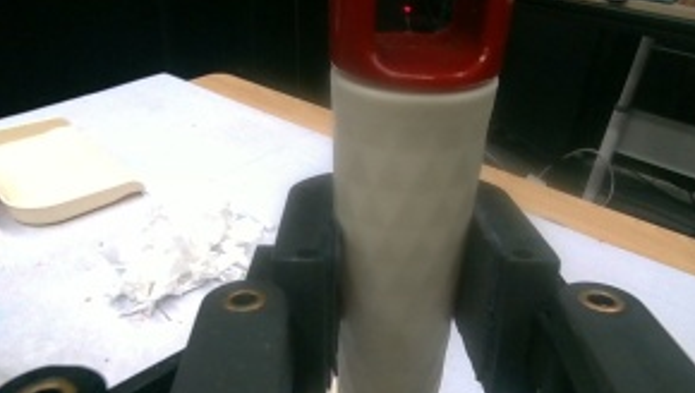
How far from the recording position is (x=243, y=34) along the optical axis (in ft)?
5.415

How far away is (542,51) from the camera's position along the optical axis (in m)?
1.762

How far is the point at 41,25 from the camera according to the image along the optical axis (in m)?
1.216

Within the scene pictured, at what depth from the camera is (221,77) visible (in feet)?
2.564

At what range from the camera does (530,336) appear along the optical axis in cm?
7.8

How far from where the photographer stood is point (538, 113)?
184.9 cm

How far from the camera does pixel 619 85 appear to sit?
5.121 feet

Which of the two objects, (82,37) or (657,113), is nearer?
(82,37)

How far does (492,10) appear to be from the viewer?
7.2 cm

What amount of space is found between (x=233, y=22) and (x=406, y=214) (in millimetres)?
1689

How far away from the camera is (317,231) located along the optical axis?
8.4 centimetres

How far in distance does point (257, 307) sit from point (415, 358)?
0.039 meters

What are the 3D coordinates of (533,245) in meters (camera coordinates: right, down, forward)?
(0.028, 0.008, 0.079)

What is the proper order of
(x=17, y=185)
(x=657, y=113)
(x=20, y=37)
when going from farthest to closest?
1. (x=657, y=113)
2. (x=20, y=37)
3. (x=17, y=185)

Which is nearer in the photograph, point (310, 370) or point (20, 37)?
point (310, 370)

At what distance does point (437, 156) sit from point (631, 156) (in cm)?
176.8

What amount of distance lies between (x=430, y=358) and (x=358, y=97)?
0.053 meters

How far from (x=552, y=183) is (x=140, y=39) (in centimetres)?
138.0

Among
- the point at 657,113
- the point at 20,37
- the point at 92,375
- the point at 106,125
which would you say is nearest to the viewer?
the point at 92,375

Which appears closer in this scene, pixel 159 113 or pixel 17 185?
pixel 17 185

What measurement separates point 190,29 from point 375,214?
1.631 meters

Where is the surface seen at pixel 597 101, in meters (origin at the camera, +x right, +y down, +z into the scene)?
(0.792, -0.299, 1.638)

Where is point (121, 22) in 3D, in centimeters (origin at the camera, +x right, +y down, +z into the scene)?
(-59.7, -45.8, 137.9)
